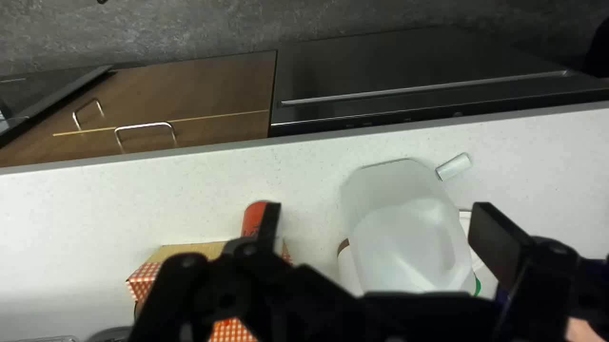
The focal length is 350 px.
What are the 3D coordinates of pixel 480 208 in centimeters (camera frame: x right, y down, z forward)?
(7.5, 1.6, 14.9)

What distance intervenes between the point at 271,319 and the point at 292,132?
1.738 ft

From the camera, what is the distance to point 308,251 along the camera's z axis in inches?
26.58

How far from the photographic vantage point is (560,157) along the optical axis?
1.941ft

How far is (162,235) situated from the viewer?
25.06 inches

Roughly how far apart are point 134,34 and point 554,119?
139.8 centimetres

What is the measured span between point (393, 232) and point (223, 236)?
1.091ft

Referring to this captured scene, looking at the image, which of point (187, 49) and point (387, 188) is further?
point (187, 49)

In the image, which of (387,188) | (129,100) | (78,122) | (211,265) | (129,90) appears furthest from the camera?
(129,90)

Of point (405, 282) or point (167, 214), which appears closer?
point (405, 282)

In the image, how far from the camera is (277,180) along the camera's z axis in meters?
0.589

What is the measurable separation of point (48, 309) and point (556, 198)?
1.017 metres

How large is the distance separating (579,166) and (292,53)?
32.86 inches

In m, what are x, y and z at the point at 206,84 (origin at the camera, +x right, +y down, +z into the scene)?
(-0.276, -0.242, 0.971)

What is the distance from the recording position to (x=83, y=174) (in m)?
0.566

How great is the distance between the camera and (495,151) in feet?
1.904

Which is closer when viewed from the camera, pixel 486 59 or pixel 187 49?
pixel 486 59

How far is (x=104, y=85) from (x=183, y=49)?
389 millimetres

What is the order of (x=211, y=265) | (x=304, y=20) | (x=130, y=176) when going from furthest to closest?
(x=304, y=20)
(x=130, y=176)
(x=211, y=265)

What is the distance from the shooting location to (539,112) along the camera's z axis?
555mm

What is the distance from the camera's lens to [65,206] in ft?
1.954

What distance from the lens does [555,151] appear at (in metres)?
0.585

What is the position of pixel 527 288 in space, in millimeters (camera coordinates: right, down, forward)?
(57, 30, 90)
